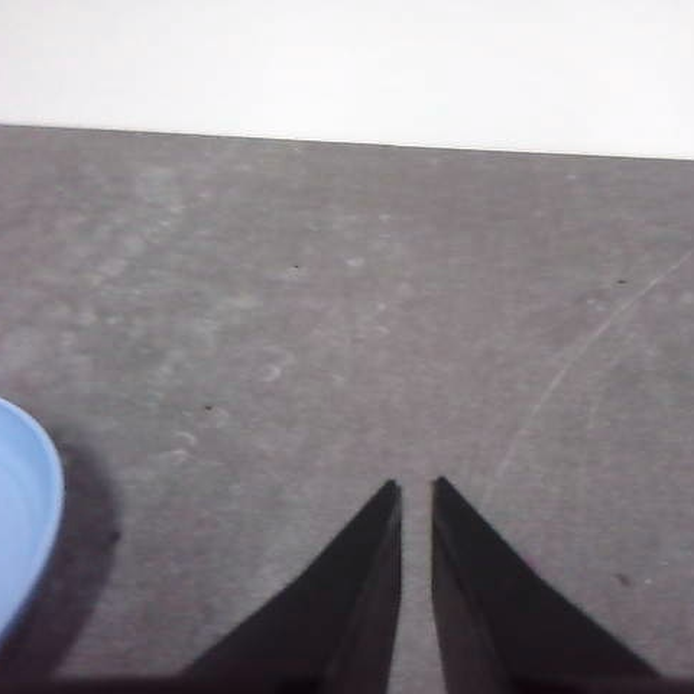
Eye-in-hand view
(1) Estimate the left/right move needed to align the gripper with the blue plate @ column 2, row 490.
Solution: Around 7 in to the left.
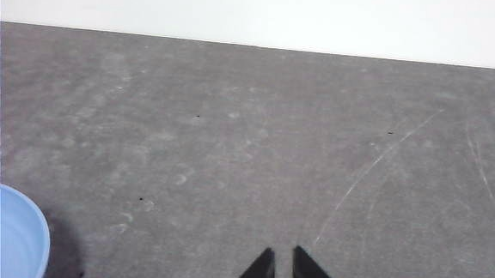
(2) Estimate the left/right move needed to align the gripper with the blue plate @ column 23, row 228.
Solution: Around 7 in to the left.
